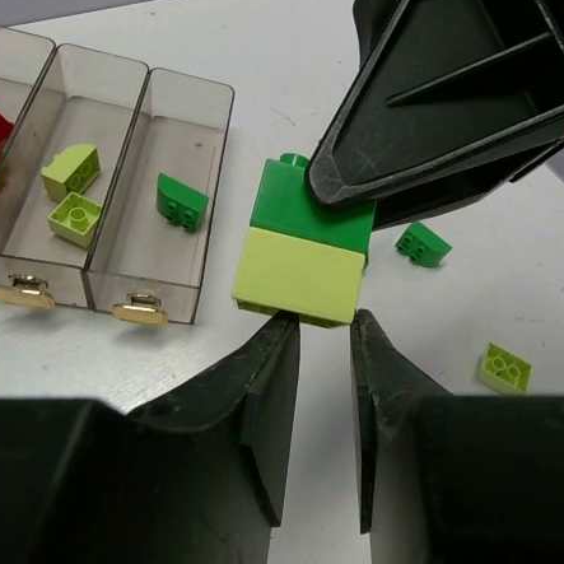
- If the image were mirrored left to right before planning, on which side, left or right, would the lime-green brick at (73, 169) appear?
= right
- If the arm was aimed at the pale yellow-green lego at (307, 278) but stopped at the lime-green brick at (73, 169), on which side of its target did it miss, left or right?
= left
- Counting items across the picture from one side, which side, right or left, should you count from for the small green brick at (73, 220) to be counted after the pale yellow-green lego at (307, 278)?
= right
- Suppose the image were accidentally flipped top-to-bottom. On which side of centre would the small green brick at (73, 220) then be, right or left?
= left
